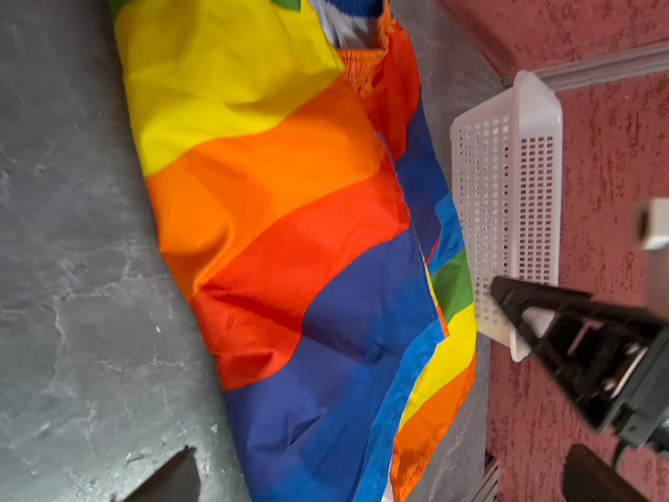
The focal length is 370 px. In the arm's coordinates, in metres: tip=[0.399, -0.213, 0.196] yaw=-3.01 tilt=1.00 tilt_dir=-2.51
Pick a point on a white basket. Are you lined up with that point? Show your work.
White basket: at (507, 138)
Where the gripper would land, going straight down: (103, 347)
Error right in the image ≈ 0.379 m
Error up in the image ≈ 0.168 m
Image right, in the arm's axes = (cos(yaw), sin(yaw)) = (cos(-3.01), sin(-3.01)) = (-0.991, -0.131)
Image up, in the arm's axes = (-sin(yaw), cos(yaw)) = (0.131, -0.991)
Move = error right × image right + error up × image up = 0.379 × (-0.991, -0.131) + 0.168 × (0.131, -0.991) = (-0.354, -0.216) m
New position = tip + move = (0.399, -0.213) + (-0.354, -0.216) = (0.045, -0.429) m
Distance to move = √((-0.354)² + (-0.216)²) = 0.415 m
Lined up (within 0.02 m)? 0.415 ≥ 0.02, so no
